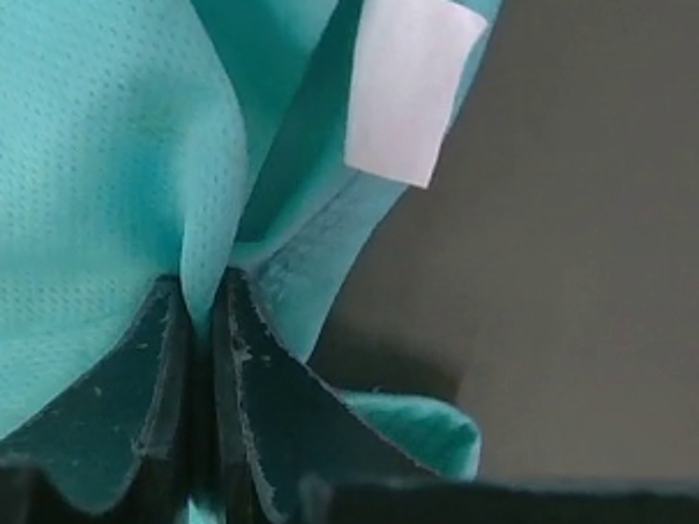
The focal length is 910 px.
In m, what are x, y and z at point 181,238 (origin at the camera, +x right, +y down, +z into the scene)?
(-0.025, -0.003, 0.134)

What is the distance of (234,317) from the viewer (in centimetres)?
11.7

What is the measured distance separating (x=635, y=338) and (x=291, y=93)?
2.92 inches

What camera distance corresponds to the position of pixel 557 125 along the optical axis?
0.144 meters

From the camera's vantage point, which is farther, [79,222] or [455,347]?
[455,347]

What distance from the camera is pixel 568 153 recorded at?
0.147 metres

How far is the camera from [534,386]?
0.165 metres

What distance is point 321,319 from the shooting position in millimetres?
152

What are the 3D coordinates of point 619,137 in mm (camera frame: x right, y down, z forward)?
(42, -20, 146)

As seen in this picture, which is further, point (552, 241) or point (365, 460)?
point (552, 241)

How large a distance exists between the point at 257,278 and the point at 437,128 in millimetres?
35

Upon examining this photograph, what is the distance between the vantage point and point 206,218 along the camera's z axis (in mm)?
129

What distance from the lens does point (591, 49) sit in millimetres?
140

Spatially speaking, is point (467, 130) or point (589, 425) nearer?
point (467, 130)

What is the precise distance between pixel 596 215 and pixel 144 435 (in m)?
0.094

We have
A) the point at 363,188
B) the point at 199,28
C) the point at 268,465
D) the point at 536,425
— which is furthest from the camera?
the point at 536,425

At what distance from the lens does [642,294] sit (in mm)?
159

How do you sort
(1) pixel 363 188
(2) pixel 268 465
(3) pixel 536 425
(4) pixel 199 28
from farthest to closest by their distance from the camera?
1. (3) pixel 536 425
2. (1) pixel 363 188
3. (4) pixel 199 28
4. (2) pixel 268 465

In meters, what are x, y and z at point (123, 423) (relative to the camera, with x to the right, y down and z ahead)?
(-0.021, 0.015, 0.084)

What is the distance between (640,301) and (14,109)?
4.17 inches

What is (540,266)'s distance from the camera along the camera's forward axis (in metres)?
0.155

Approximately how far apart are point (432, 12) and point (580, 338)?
0.215 ft

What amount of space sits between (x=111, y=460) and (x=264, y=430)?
0.015 meters
